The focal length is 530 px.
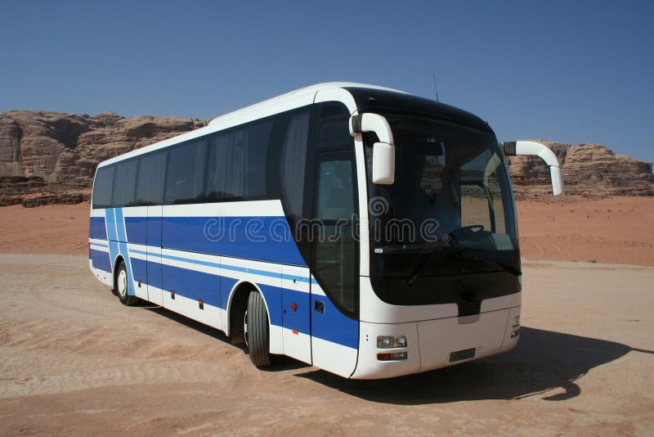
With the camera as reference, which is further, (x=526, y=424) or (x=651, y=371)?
(x=651, y=371)

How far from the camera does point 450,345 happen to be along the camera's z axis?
223 inches

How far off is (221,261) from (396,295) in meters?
3.38

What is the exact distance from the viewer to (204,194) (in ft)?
27.5

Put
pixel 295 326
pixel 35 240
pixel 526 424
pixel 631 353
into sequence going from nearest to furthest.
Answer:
pixel 526 424
pixel 295 326
pixel 631 353
pixel 35 240

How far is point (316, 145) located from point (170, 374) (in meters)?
3.49

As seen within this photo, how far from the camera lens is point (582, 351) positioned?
7.92 metres

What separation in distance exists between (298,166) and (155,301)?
18.2 ft

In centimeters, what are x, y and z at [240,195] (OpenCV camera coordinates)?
(-120, -31, 741)

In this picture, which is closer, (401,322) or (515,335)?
(401,322)

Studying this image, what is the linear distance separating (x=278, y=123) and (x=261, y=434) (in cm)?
378

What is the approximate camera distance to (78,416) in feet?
17.4

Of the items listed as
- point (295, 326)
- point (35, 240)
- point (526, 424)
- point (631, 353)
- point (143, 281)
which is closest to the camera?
point (526, 424)

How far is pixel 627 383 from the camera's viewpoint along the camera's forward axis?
639 centimetres

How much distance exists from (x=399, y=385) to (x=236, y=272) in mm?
2671

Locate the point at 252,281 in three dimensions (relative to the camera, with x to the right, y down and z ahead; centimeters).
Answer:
(-99, 83, 708)

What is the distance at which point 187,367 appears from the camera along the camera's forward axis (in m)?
7.19

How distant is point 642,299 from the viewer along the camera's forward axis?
12352 mm

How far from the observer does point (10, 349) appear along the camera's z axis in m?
7.87

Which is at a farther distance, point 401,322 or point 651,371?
point 651,371

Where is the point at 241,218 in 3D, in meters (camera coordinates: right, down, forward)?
(-1.18, -0.01, 7.36)

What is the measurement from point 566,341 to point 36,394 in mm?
7518

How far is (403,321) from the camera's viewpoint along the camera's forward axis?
209 inches
